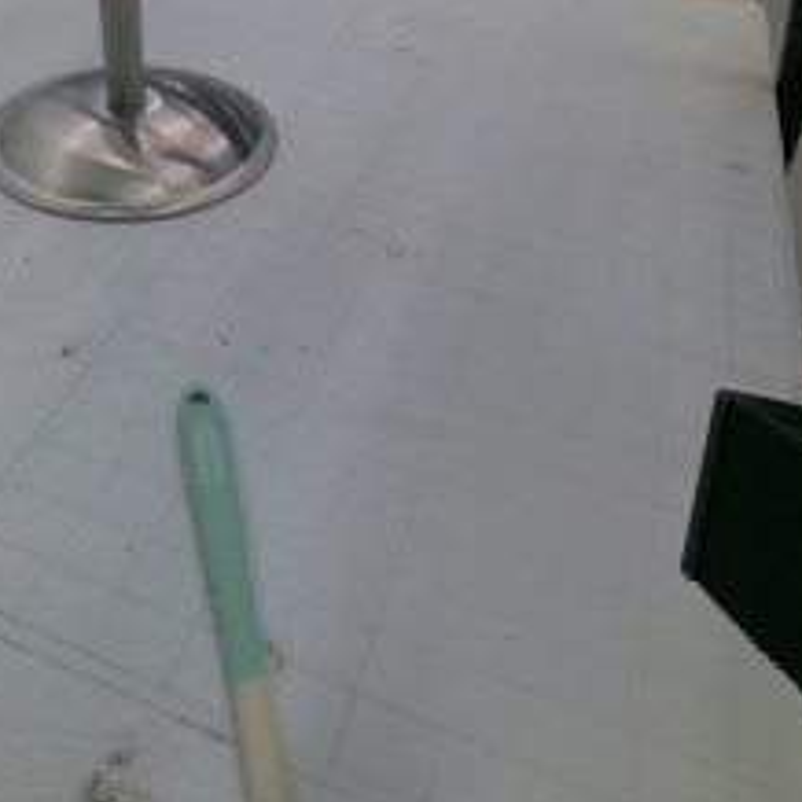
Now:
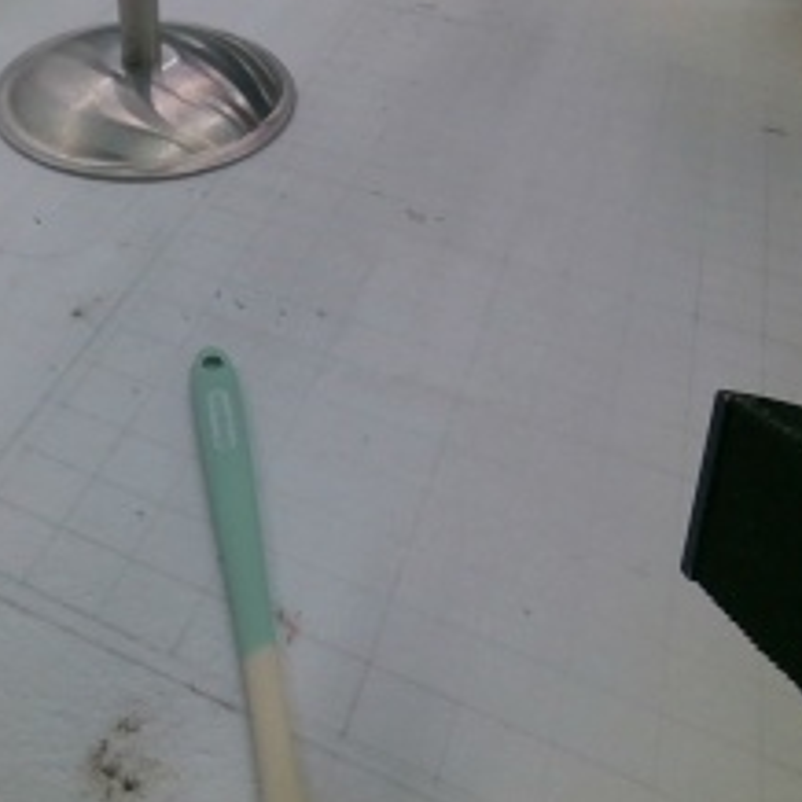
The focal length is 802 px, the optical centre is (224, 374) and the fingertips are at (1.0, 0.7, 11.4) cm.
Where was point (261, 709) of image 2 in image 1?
[251, 740]
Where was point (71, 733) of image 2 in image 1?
[64, 768]
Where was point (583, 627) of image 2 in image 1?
[563, 652]
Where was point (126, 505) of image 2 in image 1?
[117, 540]
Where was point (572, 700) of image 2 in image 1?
[554, 725]
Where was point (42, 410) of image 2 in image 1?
[32, 447]
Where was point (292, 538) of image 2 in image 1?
[279, 570]
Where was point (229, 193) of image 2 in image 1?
[213, 232]
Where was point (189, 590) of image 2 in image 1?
[179, 623]
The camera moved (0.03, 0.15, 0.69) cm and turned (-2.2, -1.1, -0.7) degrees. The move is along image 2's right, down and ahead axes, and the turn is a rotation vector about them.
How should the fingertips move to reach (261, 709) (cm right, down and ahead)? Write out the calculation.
Same point in image 1: (251, 740)
Lens distortion: small
Corrected for the turn = (251, 740) rotated by (2.2, 1.1, 0.7) degrees = (262, 704)
Disparity in y = 704 - 709 = -5 px, too small to triangulate
Depth: about 19.7 cm
Right of the camera = (x - centre x) * depth / focal length = (261 - 224) * 19.7 / 802 = 0.9 cm
Down from the camera = (y - centre y) * depth / focal length = (709 - 374) * 19.7 / 802 = 8.2 cm
Offset = (right, down, depth) - fingertips = (0.9, 8.2, 19.7) - (1.0, 0.7, 11.4) = (-0.1, 7.5, 8.3) cm
Between the fingers? no
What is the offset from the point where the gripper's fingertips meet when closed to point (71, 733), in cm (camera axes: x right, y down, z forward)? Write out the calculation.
Same point in image 1: (64, 768)
Lens distortion: small
Corrected for the turn = (64, 768) rotated by (2.2, 1.1, 0.7) degrees = (78, 727)
Disparity in x = 78 - 71 = 7 px, too small to triangulate
Depth: about 19.6 cm
Right of the camera = (x - centre x) * depth / focal length = (71 - 224) * 19.6 / 802 = -3.7 cm
Down from the camera = (y - centre y) * depth / focal length = (733 - 374) * 19.6 / 802 = 8.8 cm
Offset = (right, down, depth) - fingertips = (-3.7, 8.8, 19.6) - (1.0, 0.7, 11.4) = (-4.7, 8.1, 8.2) cm
Between the fingers? no
